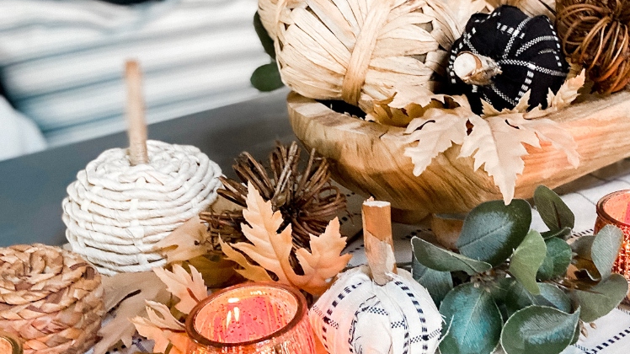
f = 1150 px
Prompt: I'd like to know the distance between the eucalyptus sprig at column 518, row 280 and the braided straw pumpkin at column 370, row 17. Roughly is fine.
Response: around 21 cm

Prompt: Compute the depth of the eucalyptus sprig in camera coordinates. Roughly is fine.
Response: around 71 cm

